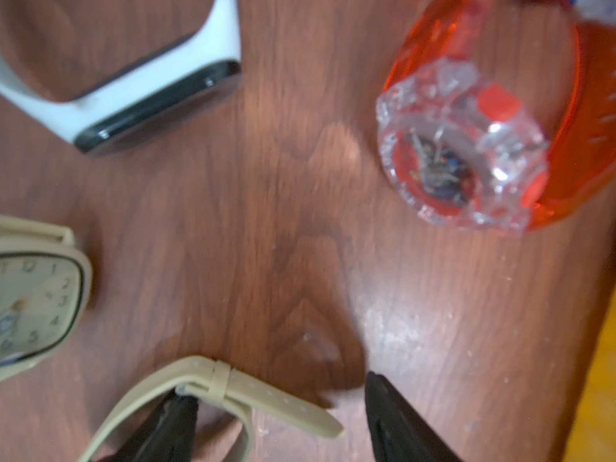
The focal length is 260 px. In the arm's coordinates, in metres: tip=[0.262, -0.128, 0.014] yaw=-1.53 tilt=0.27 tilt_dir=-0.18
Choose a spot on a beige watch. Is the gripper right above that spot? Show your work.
Beige watch: at (4, 307)
Going straight down, the gripper lands at: (286, 380)
Gap right in the picture ≈ -0.071 m
Gap up in the picture ≈ 0.039 m
Picture right, in the arm's axes = (cos(yaw), sin(yaw)) = (cos(-1.53), sin(-1.53)) = (0.041, -0.999)
Picture up, in the arm's axes = (-sin(yaw), cos(yaw)) = (0.999, 0.041)
Move = gap right × picture right + gap up × picture up = -0.071 × (0.041, -0.999) + 0.039 × (0.999, 0.041) = (0.036, 0.073) m
Goal = tip + move = (0.262, -0.128) + (0.036, 0.073) = (0.298, -0.055) m
Distance to move = √(0.036² + 0.073²) = 0.081 m
Lined up (within 0.02 m)? 0.081 ≥ 0.02, so no
